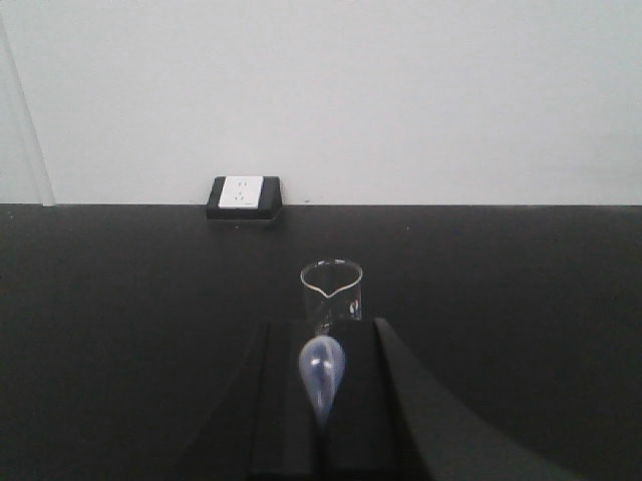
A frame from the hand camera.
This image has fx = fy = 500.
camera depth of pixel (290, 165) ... 1055 millimeters
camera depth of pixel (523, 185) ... 987 millimeters
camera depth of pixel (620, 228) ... 877 millimeters
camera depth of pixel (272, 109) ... 1012 millimeters
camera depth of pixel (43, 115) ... 1108 millimeters
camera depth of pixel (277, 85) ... 991 millimeters
